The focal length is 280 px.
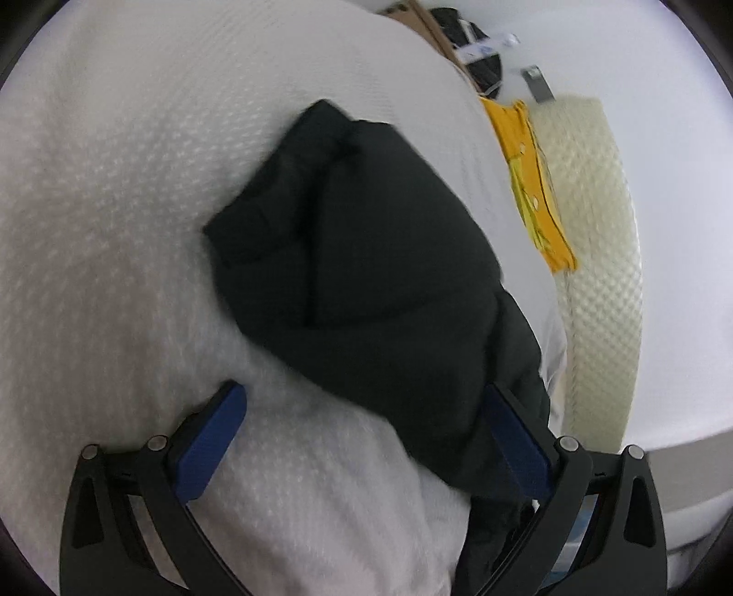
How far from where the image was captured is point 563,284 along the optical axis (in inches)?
35.06

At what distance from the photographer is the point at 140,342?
0.286 ft

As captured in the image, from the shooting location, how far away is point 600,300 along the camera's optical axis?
32.31 inches

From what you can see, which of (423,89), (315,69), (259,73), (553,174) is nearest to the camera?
(259,73)

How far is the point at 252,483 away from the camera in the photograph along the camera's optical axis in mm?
110

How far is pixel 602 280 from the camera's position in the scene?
2.600ft

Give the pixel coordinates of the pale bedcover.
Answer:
[114, 229]

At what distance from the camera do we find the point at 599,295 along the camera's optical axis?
0.81 metres

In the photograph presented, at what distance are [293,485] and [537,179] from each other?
37.78 inches

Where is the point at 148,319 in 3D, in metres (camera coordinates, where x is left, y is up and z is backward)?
(0.089, -0.007, -0.091)

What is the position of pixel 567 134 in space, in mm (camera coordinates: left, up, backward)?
(-716, 595, -669)

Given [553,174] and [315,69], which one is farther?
[553,174]

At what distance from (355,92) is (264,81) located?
0.357ft

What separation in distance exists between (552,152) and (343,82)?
92.4 cm

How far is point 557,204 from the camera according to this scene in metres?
0.80

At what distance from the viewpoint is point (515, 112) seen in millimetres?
660

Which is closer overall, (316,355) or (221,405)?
(221,405)

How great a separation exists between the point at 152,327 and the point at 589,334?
1.29m
